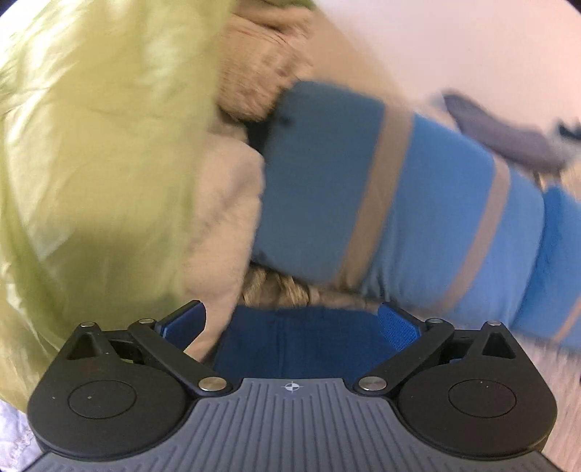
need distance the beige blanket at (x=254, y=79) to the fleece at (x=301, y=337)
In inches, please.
Around 14 inches

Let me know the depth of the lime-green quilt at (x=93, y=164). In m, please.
Around 0.11 metres

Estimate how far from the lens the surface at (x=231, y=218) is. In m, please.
Around 0.33 metres

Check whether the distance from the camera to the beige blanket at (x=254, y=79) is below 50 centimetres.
Yes

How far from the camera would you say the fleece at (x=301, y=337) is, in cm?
Around 34 centimetres

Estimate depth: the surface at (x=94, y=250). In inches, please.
Around 5 inches

